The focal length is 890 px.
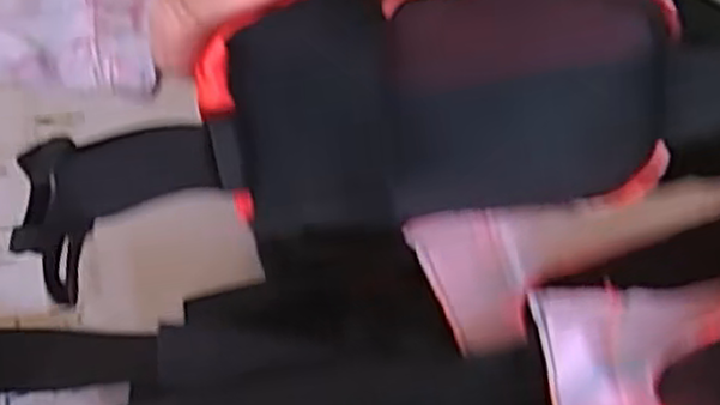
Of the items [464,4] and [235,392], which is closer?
[464,4]

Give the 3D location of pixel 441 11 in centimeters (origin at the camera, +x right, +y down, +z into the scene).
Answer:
(2.6, -6.3, 30.8)

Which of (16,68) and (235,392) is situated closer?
(16,68)

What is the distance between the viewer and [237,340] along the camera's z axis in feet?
1.449

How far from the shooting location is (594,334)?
396mm

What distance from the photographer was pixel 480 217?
0.433m

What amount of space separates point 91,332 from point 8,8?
0.245 metres

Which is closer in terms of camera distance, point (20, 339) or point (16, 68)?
point (16, 68)

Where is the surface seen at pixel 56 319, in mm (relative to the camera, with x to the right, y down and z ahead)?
(-173, 66, 486)

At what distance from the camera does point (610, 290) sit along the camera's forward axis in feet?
1.311

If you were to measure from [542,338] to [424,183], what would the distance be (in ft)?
0.294

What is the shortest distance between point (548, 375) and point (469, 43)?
151mm

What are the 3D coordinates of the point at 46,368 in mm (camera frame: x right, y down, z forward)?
(-173, 91, 466)

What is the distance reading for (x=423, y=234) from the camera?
17.28 inches

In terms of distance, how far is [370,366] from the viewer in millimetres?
424

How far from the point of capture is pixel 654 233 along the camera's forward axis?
0.459m

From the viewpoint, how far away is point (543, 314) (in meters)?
0.387

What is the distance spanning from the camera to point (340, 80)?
1.033ft

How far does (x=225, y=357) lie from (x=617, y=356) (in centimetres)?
18.4

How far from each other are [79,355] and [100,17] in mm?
233

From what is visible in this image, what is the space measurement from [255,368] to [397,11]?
21.0 centimetres
